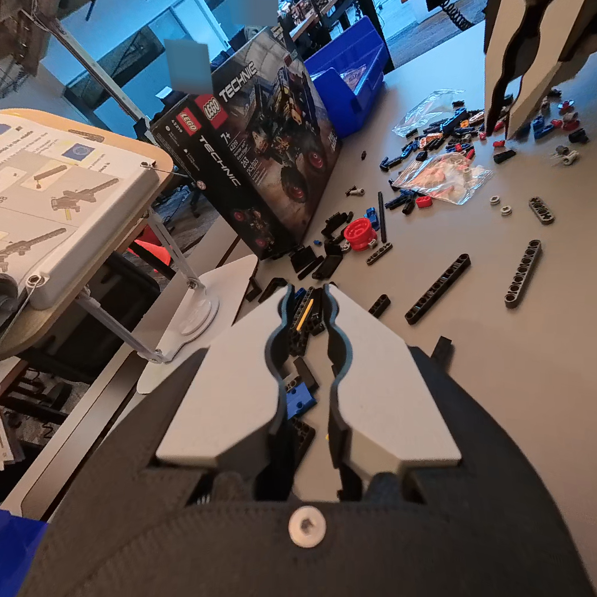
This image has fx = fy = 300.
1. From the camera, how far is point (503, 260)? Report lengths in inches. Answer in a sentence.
That's 8.7 in.
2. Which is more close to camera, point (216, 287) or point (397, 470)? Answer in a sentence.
I'd say point (397, 470).
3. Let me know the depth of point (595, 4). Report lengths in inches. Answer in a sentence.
The camera is 8.3 in from point (595, 4).
